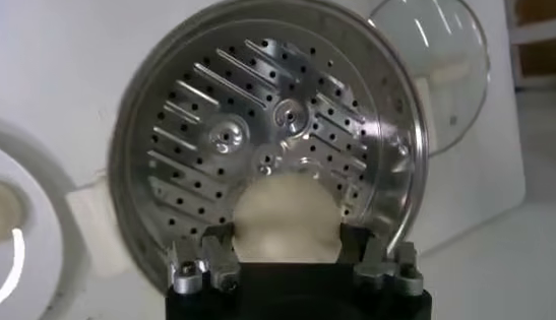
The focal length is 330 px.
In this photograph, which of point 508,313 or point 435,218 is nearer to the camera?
point 508,313

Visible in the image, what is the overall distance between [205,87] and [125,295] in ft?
1.130

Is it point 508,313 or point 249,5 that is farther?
point 508,313

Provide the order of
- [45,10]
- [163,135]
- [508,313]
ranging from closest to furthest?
[163,135]
[45,10]
[508,313]

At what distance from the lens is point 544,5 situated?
83.84 inches

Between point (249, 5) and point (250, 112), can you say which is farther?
point (250, 112)

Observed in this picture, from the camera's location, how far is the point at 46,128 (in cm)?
41.2

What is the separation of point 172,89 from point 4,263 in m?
0.339

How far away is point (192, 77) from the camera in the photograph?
0.310 metres

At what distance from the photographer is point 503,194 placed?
0.675m

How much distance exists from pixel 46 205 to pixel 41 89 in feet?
0.481

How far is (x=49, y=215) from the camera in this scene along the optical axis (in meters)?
0.420

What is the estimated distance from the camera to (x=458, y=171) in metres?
0.629

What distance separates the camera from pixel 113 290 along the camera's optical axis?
47.1 cm

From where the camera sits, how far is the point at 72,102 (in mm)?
416

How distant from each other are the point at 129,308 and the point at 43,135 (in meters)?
0.270

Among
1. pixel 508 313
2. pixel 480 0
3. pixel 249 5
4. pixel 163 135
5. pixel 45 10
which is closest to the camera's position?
pixel 249 5

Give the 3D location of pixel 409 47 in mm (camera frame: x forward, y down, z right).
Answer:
(559, -190, 221)

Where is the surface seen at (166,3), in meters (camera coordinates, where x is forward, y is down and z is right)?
(0.432, -0.208, -0.149)

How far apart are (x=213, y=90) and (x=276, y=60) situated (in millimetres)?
71

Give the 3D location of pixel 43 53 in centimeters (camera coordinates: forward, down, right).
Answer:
(39.8, -13.2, -29.0)

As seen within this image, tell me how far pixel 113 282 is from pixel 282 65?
0.385 m

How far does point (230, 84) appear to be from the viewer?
32.3 cm
